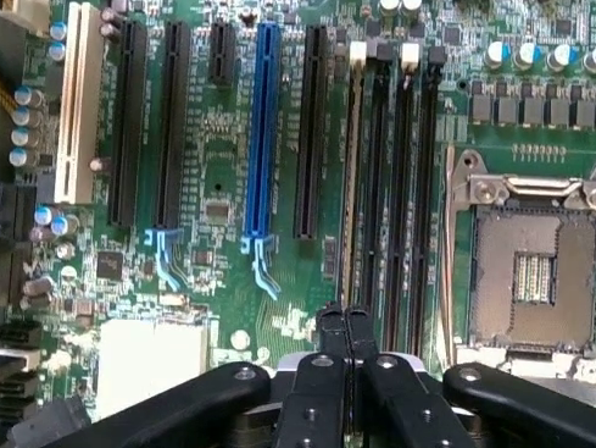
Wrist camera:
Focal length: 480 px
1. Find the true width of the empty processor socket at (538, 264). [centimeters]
4.8 cm
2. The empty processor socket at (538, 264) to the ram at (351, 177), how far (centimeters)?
8.5 cm
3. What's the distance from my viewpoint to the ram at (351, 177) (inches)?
8.0 in
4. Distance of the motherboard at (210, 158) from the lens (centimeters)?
21.3 cm
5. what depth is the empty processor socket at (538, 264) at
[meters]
0.197 m
